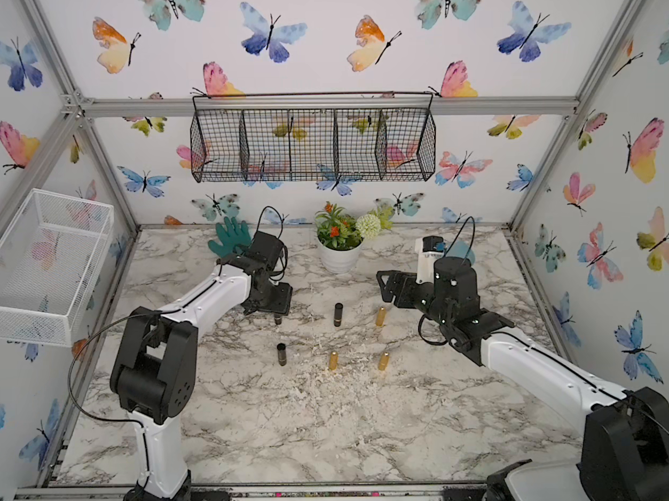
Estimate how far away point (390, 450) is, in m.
0.83
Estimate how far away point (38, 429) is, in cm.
85.3
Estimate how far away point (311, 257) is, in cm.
116.3
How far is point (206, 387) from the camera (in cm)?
91.6
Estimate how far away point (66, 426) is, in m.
0.90
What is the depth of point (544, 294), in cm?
113.4
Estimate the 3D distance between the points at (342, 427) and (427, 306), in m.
0.33
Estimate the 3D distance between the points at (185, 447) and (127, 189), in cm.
73.1
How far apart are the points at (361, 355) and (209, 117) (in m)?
0.67
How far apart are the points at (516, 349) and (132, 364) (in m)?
0.52
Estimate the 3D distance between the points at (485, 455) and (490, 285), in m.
0.46
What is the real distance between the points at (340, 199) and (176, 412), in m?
0.82
